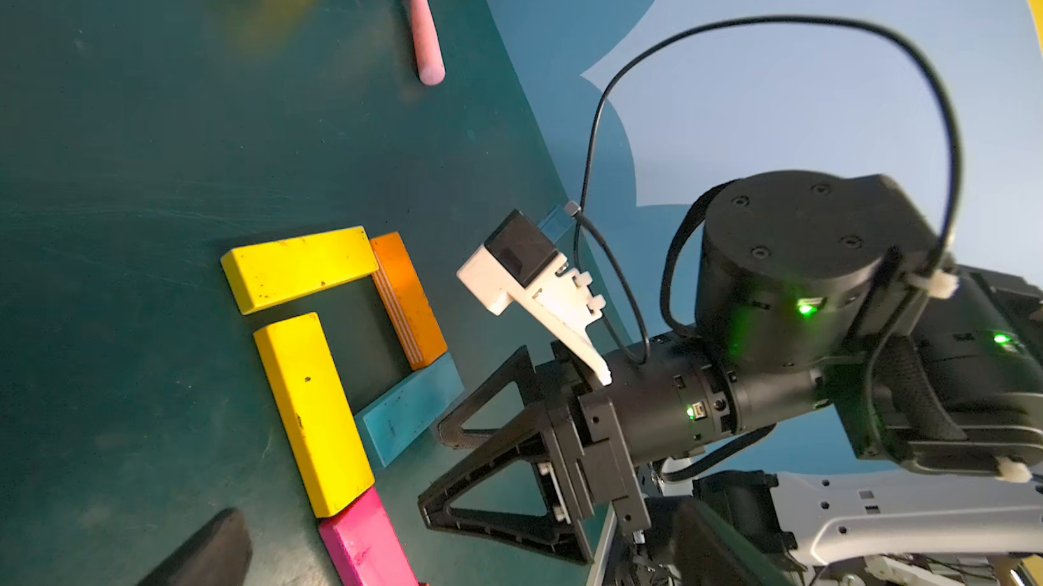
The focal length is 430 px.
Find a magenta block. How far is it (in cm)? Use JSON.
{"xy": [360, 536], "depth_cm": 20.4}
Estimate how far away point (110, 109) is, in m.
0.186
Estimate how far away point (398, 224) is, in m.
0.313
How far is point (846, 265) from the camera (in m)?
0.154
